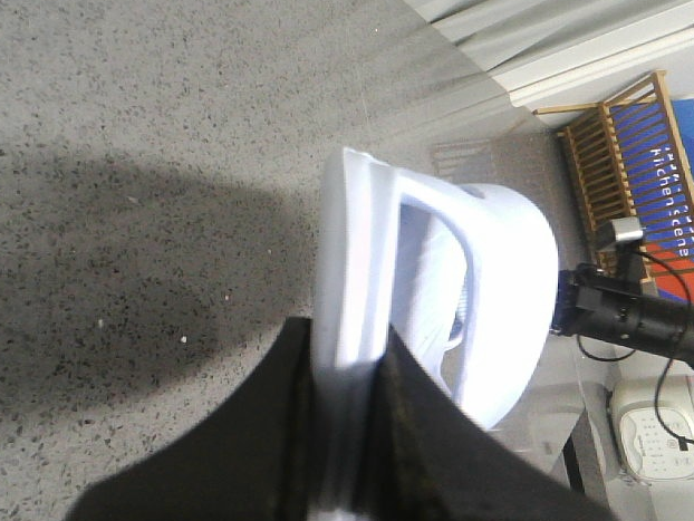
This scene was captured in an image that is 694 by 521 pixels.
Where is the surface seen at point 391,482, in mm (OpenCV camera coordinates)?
(6, 30, 76)

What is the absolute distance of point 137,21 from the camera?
292mm

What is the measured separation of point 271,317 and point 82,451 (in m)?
0.136

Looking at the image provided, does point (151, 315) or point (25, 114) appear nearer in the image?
point (25, 114)

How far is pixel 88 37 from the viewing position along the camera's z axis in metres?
0.263

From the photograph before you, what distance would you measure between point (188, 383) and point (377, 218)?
19.3 cm

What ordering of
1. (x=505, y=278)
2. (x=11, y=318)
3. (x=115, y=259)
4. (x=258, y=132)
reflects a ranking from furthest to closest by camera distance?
(x=258, y=132)
(x=115, y=259)
(x=11, y=318)
(x=505, y=278)

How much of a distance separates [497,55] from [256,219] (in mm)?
757

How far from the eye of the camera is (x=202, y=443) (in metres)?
0.070

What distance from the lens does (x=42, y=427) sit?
211 mm

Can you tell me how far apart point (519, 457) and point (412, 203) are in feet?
0.260

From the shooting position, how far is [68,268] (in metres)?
0.231

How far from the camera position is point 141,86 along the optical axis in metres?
0.285

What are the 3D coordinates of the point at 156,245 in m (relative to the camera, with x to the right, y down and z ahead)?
(-0.095, -0.007, 0.273)

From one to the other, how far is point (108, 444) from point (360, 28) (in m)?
0.457

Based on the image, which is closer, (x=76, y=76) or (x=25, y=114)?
(x=25, y=114)

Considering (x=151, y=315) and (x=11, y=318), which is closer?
(x=11, y=318)

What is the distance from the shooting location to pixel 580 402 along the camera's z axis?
105.8 centimetres

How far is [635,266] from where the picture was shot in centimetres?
56.2

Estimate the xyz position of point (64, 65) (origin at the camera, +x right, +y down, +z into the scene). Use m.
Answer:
(-0.130, -0.090, 0.249)

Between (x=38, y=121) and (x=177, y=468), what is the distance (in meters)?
0.220

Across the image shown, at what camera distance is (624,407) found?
125.2cm

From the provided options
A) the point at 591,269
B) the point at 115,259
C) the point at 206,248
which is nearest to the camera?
the point at 115,259
